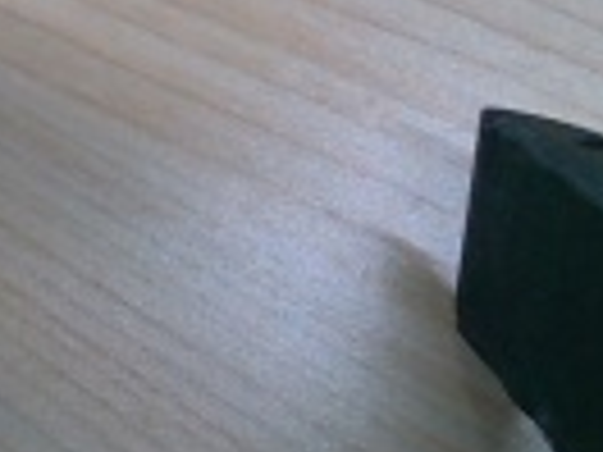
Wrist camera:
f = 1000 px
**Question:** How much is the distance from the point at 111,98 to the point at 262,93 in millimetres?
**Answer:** The direct distance between the point at 111,98 and the point at 262,93 works out to 18 millimeters.

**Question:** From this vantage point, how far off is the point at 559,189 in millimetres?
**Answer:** Relative to the camera, the point at 559,189 sits at a depth of 84 millimeters.

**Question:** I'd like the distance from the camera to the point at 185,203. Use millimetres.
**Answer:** In camera coordinates, the point at 185,203 has a depth of 114 millimeters.

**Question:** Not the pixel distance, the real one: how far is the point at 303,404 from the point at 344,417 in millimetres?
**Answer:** Measured point to point, the point at 303,404 and the point at 344,417 are 4 millimeters apart.

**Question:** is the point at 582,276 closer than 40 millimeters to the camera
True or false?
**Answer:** False.

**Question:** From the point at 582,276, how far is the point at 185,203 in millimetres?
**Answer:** Taking depth into account, the point at 582,276 and the point at 185,203 are 46 millimeters apart.

